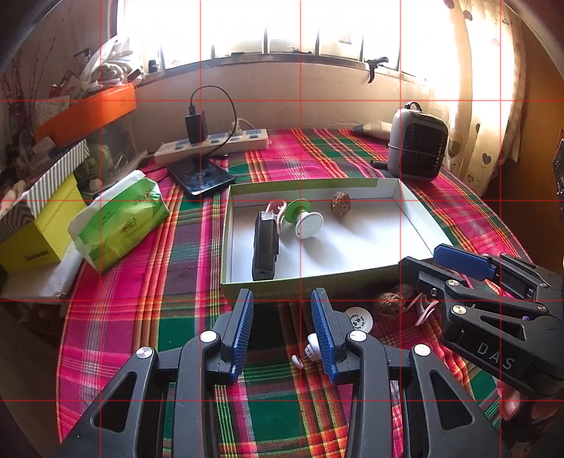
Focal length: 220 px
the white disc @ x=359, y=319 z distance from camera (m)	0.157
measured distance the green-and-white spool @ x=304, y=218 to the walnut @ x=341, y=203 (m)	0.060
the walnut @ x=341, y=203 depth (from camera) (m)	0.249
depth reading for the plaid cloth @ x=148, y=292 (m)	0.191
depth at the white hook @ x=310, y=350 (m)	0.140
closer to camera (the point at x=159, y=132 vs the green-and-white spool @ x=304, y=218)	green-and-white spool @ x=304, y=218
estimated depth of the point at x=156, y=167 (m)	0.396
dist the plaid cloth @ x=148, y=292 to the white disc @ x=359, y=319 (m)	0.204
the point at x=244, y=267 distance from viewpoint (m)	0.214
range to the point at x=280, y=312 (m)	0.181
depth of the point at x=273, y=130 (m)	0.525
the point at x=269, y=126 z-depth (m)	0.552
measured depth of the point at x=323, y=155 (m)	0.413
